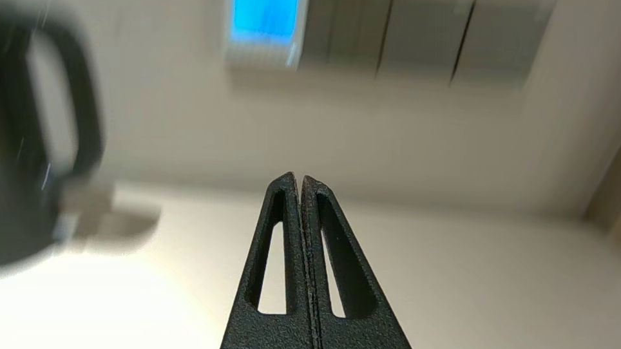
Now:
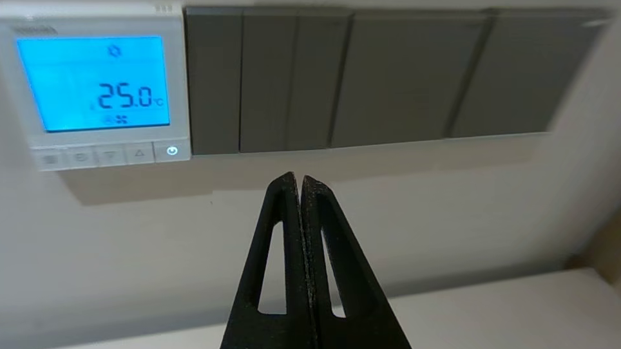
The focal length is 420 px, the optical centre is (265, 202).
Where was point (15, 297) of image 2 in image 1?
[175, 163]
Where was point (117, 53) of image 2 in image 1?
[275, 0]
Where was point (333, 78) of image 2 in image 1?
[382, 28]
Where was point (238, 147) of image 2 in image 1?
[326, 63]
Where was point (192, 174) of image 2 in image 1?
[297, 86]
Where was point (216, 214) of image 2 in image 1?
[306, 121]
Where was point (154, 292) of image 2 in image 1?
[256, 180]
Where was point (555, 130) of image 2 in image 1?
[537, 92]
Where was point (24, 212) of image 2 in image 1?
[201, 97]
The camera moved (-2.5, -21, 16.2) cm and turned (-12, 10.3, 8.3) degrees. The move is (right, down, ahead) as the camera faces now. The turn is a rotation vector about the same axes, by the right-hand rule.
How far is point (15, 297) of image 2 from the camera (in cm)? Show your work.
Same point in image 1: (175, 163)
Lens distortion: small
Without the rotation = (175, 163) rotated by (12, -10.3, -8.3) degrees = (74, 87)
Shift in y = 87 - 297 = -210 px
Pixels from centre = 87 - 202 = -115 px
Depth = (focal length · move down - pixels from centre · move ahead) / shift = (420 · (-21) - (-115) · 16.2) / (-210) = (-8820 - (-1863)) / (-210) = -6957 / (-210) = 33.1 cm
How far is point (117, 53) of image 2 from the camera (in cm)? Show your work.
Same point in image 1: (275, 0)
Lens distortion: small
Without the rotation = (275, 0) rotated by (12, -10.3, -8.3) degrees = (154, -121)
Shift in y = -121 - 53 = -174 px
Pixels from centre = -121 - 202 = -323 px
Depth = (focal length · move down - pixels from centre · move ahead) / shift = (420 · (-21) - (-323) · 16.2) / (-174) = (-8820 - (-5232.6)) / (-174) = -3587.4 / (-174) = 20.6 cm
